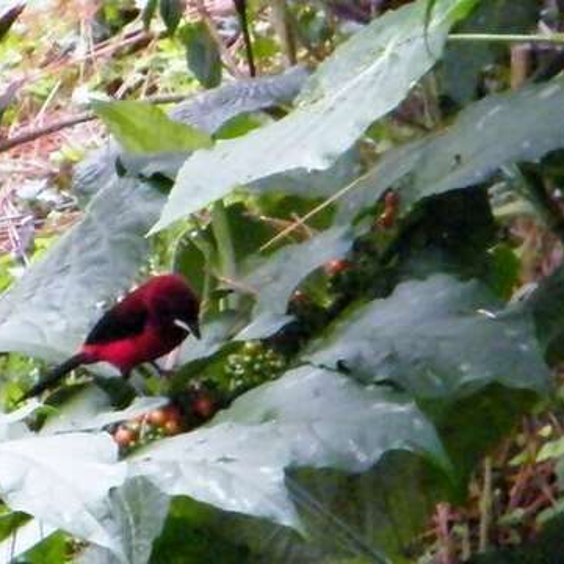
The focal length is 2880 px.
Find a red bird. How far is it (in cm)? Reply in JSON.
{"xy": [137, 329], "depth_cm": 268.9}
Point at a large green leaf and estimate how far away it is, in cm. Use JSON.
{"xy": [285, 445], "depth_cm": 220.2}
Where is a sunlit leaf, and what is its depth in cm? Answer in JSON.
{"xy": [505, 122], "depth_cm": 248.8}
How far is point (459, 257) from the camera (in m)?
2.610
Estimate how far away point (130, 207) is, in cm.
266.4
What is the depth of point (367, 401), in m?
2.285
